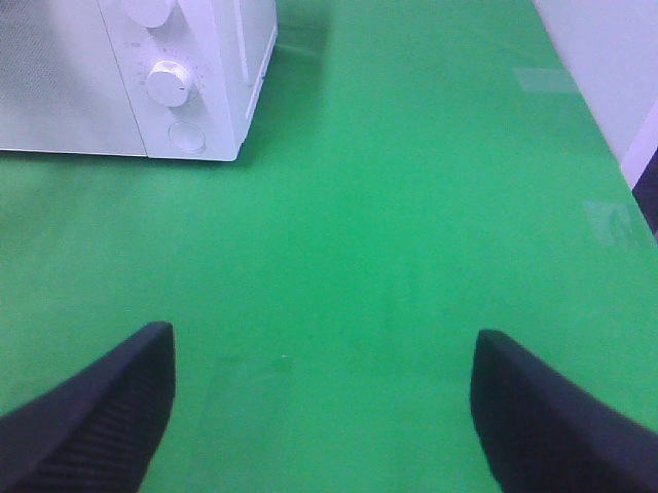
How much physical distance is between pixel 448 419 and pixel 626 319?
0.569 ft

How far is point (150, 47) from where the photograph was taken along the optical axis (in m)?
0.432

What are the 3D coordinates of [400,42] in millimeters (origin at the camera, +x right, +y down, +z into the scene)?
(97, -254, 708)

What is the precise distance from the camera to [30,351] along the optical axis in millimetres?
390

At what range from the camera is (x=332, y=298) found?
1.385 ft

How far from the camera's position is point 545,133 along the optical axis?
57.4cm

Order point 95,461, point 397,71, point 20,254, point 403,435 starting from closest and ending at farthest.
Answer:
point 95,461 → point 403,435 → point 20,254 → point 397,71

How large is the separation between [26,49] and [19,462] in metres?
0.478

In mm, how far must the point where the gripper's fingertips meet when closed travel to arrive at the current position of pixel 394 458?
252

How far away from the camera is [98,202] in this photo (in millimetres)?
497

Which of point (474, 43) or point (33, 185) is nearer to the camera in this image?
point (33, 185)

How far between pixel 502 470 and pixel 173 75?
0.411 meters

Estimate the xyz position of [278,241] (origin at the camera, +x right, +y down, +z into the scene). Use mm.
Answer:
(-47, 13, 463)

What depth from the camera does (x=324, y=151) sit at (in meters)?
0.550

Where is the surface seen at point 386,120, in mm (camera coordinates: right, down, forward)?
(65, -123, 589)

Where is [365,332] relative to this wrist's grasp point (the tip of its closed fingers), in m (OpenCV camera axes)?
(0.028, 0.051, 0.281)

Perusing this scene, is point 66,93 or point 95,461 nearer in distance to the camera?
point 95,461

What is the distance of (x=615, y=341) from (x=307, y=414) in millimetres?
241

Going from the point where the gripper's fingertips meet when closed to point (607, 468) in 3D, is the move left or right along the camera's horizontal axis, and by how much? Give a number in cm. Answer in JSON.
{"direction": "right", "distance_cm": 3.8}

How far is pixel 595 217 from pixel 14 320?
1.677 ft

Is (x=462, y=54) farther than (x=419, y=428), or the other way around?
(x=462, y=54)

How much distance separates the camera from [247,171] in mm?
528

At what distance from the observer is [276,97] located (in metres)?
0.620

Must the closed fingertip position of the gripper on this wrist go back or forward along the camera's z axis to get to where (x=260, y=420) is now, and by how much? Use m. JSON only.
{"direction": "forward", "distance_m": 0.235}

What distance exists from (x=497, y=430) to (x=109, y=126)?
1.568 ft

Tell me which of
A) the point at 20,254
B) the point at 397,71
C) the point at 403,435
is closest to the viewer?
the point at 403,435

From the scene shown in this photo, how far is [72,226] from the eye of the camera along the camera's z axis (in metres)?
0.475
